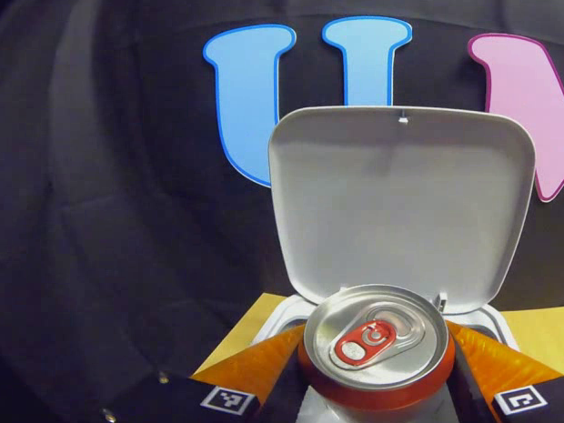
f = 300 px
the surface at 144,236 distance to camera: 69 cm
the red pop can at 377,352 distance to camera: 9 cm
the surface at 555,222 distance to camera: 33 cm
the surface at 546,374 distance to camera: 5 cm
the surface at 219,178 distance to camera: 53 cm
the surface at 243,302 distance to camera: 67 cm
